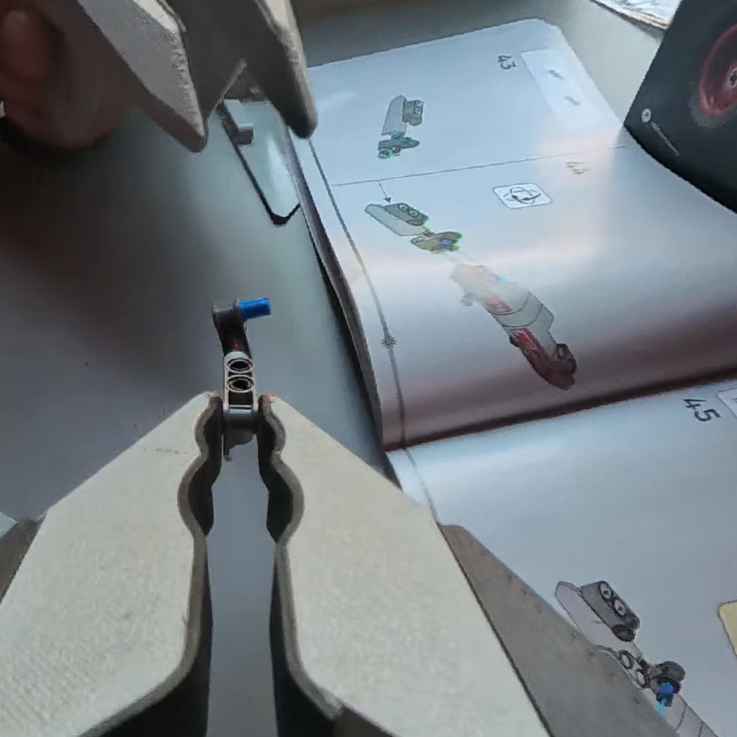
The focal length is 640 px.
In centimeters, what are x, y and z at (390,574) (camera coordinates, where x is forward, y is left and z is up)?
(8.5, -0.2, -2.9)

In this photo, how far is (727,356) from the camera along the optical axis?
8.68 inches

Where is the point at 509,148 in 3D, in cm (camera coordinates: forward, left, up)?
(27.8, -4.9, 8.0)

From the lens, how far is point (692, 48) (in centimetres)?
25.3

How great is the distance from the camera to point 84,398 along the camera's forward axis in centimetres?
20.9

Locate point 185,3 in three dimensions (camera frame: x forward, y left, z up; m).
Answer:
(0.210, 0.060, 0.110)

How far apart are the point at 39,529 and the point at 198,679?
34 mm

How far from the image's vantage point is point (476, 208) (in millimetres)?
247

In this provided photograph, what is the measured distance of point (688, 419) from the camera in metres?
0.209

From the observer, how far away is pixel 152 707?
0.198 feet

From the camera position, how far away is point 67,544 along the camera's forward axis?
8.1 centimetres

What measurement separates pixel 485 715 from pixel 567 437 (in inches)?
5.69

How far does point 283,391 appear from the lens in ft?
0.711

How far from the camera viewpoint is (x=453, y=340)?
202mm
